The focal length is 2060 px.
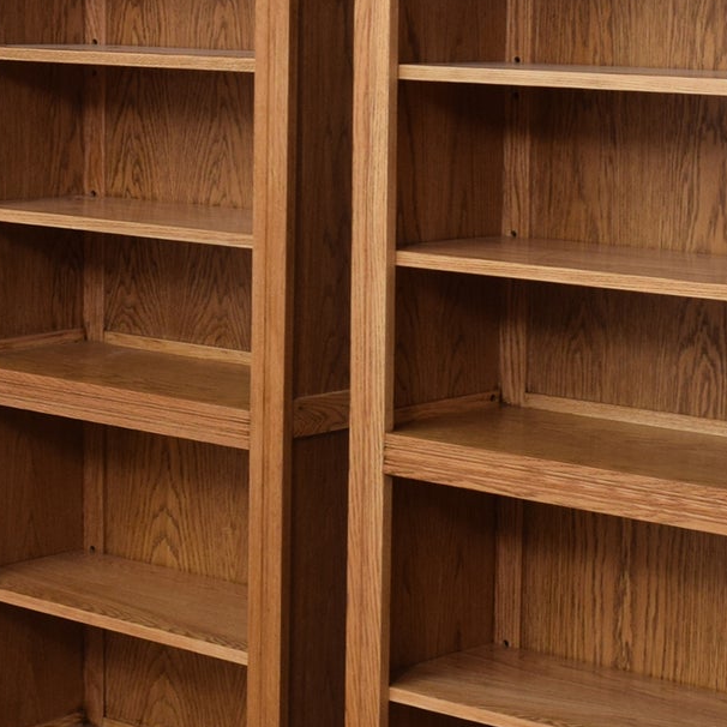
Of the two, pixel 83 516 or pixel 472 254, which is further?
pixel 83 516

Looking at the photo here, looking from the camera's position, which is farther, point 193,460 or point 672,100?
point 193,460

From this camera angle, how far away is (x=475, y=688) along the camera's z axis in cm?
351

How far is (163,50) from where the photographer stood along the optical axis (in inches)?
153

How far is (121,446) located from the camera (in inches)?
172

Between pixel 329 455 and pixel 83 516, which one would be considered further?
pixel 83 516

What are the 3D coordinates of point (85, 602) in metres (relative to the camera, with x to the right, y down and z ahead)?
(-0.54, 0.47, 4.04)

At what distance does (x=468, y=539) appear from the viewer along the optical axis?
371 cm

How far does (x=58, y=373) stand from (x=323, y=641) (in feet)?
2.49

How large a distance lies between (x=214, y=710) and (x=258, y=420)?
92 centimetres

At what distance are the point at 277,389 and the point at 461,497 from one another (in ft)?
1.29

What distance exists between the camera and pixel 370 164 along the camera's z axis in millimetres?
3380

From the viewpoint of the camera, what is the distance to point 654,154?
3507 mm

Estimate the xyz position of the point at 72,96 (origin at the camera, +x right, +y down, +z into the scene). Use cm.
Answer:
(-60, -55, 425)

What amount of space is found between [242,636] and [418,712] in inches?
15.3

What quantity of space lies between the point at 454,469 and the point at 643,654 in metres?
0.54

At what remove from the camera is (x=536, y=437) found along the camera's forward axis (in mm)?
3437

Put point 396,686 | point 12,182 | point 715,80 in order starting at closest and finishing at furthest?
point 715,80, point 396,686, point 12,182

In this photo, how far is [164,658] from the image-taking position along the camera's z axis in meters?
4.34

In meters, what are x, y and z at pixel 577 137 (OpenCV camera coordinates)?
(0.37, -0.40, 3.60)

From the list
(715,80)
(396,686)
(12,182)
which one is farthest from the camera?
(12,182)

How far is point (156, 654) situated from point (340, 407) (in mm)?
943

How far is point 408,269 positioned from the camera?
11.5ft
